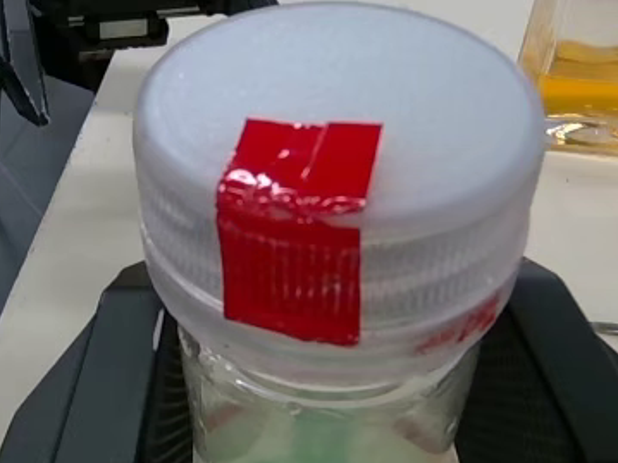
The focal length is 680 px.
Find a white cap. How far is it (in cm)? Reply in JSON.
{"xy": [441, 224], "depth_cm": 5.4}
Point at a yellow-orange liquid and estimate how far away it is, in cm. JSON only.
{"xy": [589, 83], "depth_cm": 35.3}
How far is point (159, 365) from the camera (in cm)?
6.6
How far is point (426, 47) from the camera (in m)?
0.068
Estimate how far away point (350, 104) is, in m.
0.062
